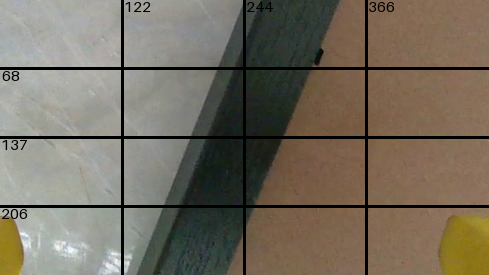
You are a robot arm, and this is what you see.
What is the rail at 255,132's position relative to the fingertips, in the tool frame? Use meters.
0.007 right, 0.008 up, 0.031 forward
